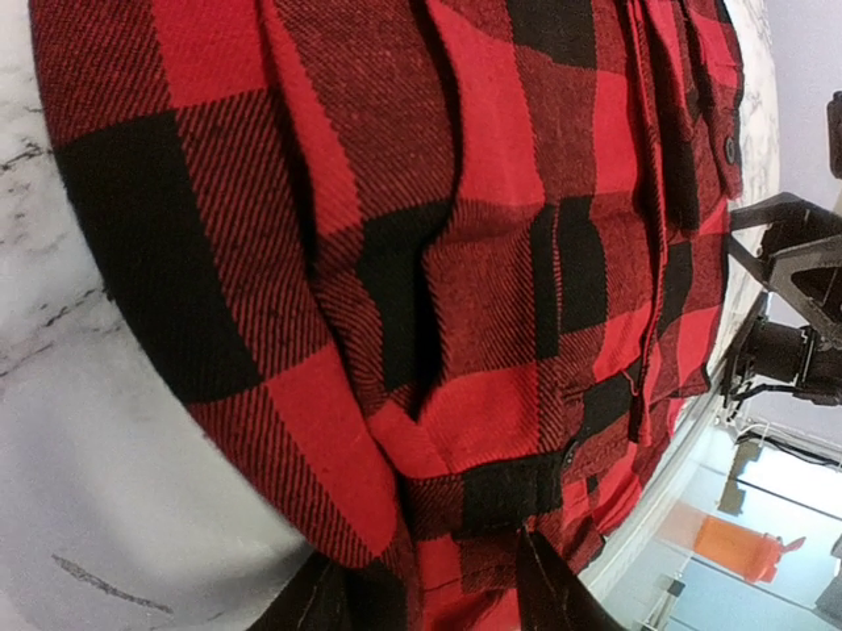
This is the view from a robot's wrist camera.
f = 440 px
Which way should the button located at (729, 141) slide to reach the farther side edge of the photo, left or right?
Answer:
left
Using screen coordinates where y increases downward, is the dy needed to move a cursor from the flannel located at (408, 239) to the button located at (729, 141) positive or negative?
Answer:
negative
In a nearest-first ordering of the flannel located at (408, 239) and the button located at (729, 141) by distance from the camera, would placing the button located at (729, 141) second be correct or wrong?
Answer:
correct
Sweeping the flannel located at (408, 239) closer to the button located at (729, 141): fingers go on which side of the flannel located at (408, 239), right or left, in the camera view?
Answer:
left
